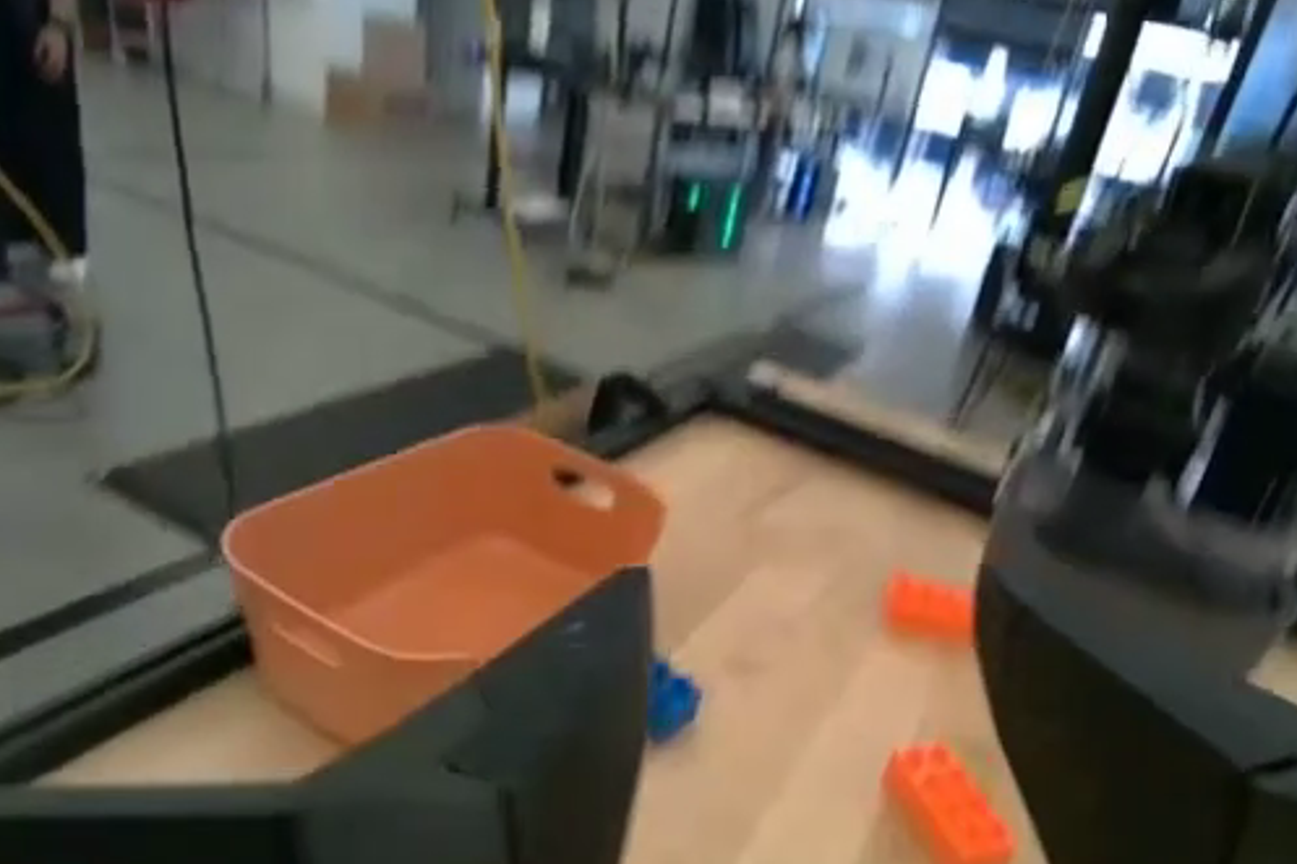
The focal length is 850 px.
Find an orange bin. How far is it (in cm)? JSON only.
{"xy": [421, 557], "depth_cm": 50.3}
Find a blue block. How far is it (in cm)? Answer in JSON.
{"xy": [674, 695], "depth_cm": 43.3}
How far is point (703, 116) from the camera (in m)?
4.439
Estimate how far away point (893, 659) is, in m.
0.531
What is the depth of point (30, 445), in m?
2.055
